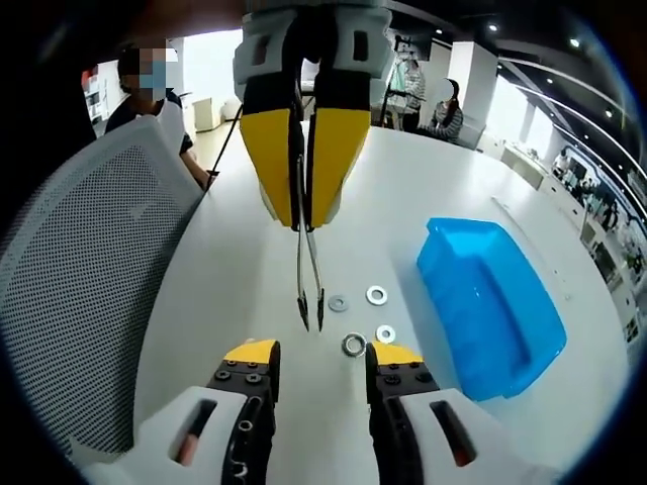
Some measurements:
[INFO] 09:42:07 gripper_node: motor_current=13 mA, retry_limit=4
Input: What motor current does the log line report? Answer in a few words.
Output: 13 mA
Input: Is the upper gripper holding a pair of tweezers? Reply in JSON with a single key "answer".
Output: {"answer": "yes"}
Input: Measured from the camera, is the spot at pixel x=160, y=294 farther than the spot at pixel x=445, y=107?
Output: Nope
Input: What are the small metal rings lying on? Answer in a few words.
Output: on the white table
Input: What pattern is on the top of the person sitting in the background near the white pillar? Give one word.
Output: striped
